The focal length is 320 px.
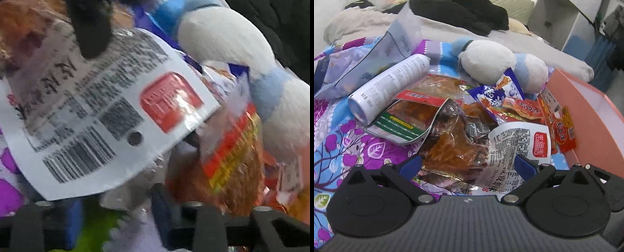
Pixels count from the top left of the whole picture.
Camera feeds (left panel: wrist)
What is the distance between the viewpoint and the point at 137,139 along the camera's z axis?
6.25 inches

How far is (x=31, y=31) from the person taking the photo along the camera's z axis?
0.178 meters

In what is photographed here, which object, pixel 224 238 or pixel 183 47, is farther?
pixel 183 47

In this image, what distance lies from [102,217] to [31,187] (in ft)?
0.133

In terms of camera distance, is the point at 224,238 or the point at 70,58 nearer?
the point at 224,238

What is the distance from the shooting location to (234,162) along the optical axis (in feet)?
0.686

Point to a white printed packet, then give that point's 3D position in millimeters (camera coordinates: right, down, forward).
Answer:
(105, 116), at (-26, -5, 163)

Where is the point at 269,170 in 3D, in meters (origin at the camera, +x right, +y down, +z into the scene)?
(0.132, 0.051, 0.345)

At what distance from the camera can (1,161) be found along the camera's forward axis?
14.3cm

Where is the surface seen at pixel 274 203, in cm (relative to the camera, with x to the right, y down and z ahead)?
(10.6, 6.8, 25.9)

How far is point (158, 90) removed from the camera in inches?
6.67

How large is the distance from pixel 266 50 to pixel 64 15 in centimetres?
26.3

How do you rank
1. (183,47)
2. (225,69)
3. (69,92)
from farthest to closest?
(183,47), (225,69), (69,92)

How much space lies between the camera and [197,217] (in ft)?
0.296

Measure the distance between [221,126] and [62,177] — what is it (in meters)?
0.107

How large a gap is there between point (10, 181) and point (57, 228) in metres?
0.068

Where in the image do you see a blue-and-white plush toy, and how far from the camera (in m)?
(261,73), 0.350 m

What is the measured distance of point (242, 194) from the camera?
0.220 meters

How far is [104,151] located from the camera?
0.157m
